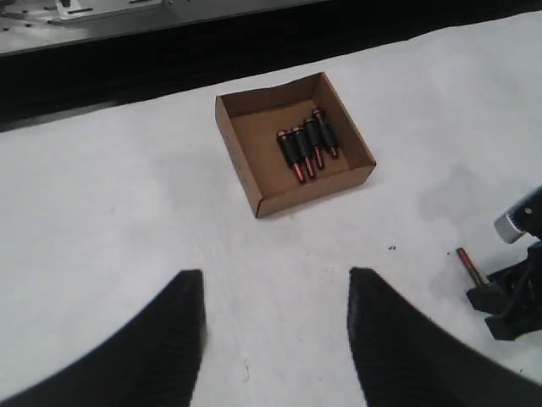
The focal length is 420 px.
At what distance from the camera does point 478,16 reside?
2.370 feet

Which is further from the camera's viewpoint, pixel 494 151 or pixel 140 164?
pixel 494 151

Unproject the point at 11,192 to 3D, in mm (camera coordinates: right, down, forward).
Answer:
(-290, 8, 470)

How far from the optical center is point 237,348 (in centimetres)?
42.7

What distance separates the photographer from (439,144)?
1.898ft

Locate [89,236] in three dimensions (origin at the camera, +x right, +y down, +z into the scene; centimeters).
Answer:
(-19.9, 5.6, 45.9)

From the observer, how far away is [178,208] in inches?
19.14

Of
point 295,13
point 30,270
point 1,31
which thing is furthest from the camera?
point 295,13

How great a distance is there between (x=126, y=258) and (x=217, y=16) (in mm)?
327

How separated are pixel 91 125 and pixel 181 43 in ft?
0.532

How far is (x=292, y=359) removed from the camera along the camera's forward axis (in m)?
0.429

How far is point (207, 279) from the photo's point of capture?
45.4 centimetres

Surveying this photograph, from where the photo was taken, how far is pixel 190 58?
1.926 ft

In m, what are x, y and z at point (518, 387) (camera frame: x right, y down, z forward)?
(0.037, 0.031, 0.064)

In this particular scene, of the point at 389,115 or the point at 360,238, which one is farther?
the point at 389,115

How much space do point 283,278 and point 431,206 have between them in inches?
8.50

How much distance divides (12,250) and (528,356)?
567mm

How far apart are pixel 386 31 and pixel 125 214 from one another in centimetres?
48.9

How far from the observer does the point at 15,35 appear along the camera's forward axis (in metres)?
0.489

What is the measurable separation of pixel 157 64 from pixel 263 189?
0.767 ft

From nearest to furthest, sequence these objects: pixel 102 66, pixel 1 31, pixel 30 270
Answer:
pixel 30 270 < pixel 1 31 < pixel 102 66

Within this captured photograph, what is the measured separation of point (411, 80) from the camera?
625 mm
